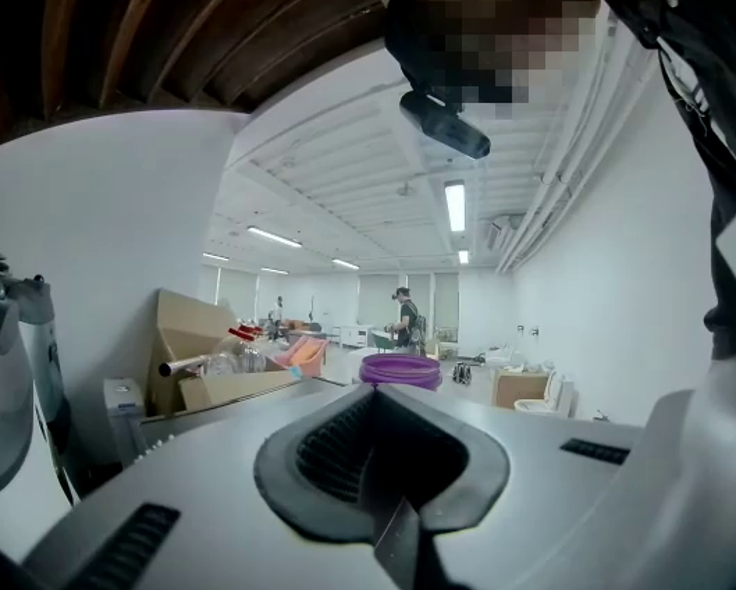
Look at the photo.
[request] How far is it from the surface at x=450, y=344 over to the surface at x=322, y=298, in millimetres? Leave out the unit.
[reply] 3161
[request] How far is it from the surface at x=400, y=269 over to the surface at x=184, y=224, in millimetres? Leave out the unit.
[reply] 4223
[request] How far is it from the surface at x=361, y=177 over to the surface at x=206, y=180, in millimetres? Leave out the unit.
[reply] 1606
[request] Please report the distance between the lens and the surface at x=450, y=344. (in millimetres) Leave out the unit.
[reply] 4496
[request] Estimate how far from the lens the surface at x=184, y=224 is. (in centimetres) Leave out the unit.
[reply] 100.8
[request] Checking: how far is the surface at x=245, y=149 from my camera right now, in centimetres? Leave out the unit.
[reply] 140.1
